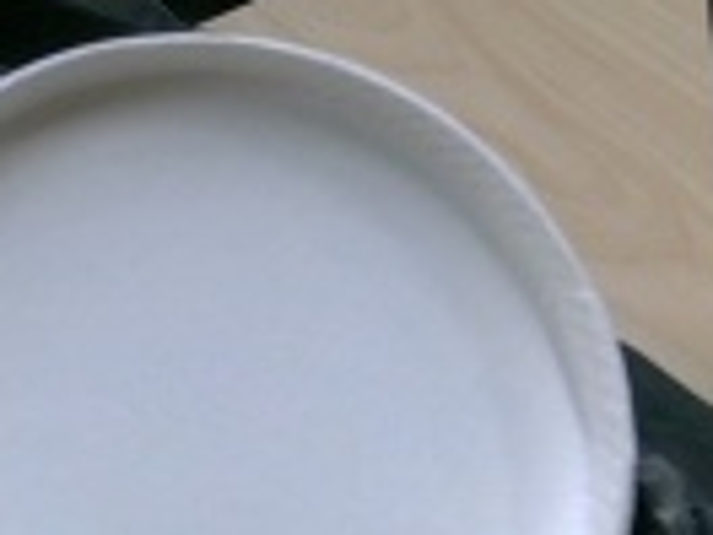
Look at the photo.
Less than 20 centimetres from the camera: is that where the surface at column 29, row 154 is? Yes or no?
yes
distance from the cup at column 207, row 429 to the surface at column 645, row 478? Roughly is fine.
roughly 3 centimetres
Depth reading at the surface at column 56, row 472? Roughly is fine.
roughly 8 centimetres
i need the depth for the cup at column 207, row 429
Roughly is fine.
roughly 8 centimetres
Depth-wise, which is further back, the surface at column 515, row 8 or the surface at column 261, row 159?
the surface at column 515, row 8
